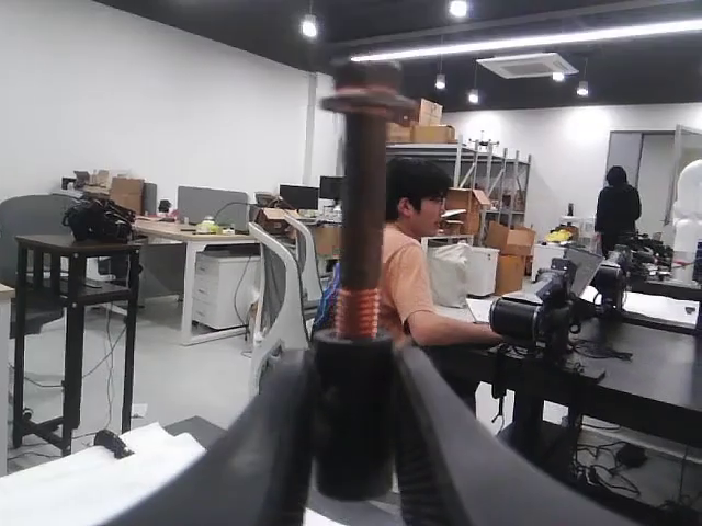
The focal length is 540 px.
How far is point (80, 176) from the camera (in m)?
4.693
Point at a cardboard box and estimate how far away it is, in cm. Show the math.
Location: (442, 134)
Opposite edges: (412, 134), (454, 134)
Size in pixels = 454 - 412 = 42 px
True size ≈ 50.7 cm
Depth = focal length · true size / size in pixels = 540 · 50.7 / 42 = 651.9 cm
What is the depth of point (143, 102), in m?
5.109
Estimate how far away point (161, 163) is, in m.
5.231
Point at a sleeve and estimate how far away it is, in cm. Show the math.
Location: (408, 273)
Opposite edges: (387, 287), (429, 280)
Size in pixels = √((429 - 387)² + (287 - 280)²) = 43 px
True size ≈ 11.9 cm
Depth = focal length · true size / size in pixels = 540 · 11.9 / 43 = 149.4 cm
